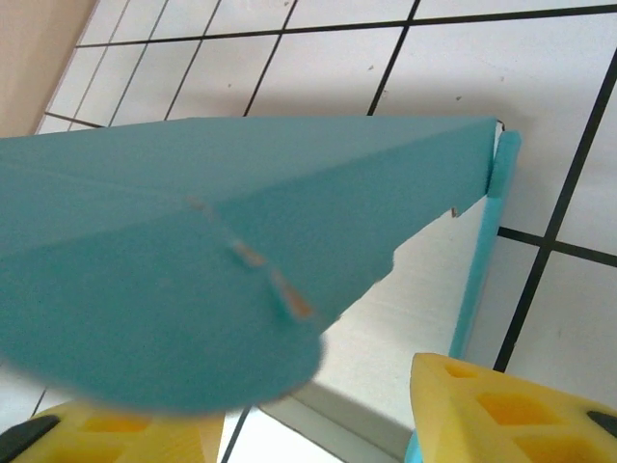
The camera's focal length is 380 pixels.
**camera to the spot at (351, 324) distance pls
Measure in millimeters. Roughly is fine.**
Approximately 178 millimetres

**camera to the spot at (257, 23) distance pls
Measure in millimeters. Roughly is fine.**
Approximately 289 millimetres

**camera to the spot at (15, 102) distance pls
Measure in millimeters. Roughly is fine.**
Approximately 557 millimetres

**camera to the spot at (593, 288) distance pls
Measure in millimeters. Roughly is fine.**
Approximately 131 millimetres

**camera to the spot at (600, 277) distance pls
Measure in millimeters. Roughly is fine.**
Approximately 131 millimetres

**camera to the spot at (444, 340) distance pls
Measure in millimeters. Roughly is fine.**
Approximately 153 millimetres

**The spot at (520, 375) — depth, in millimeters? Roughly is fine.**
Approximately 135 millimetres

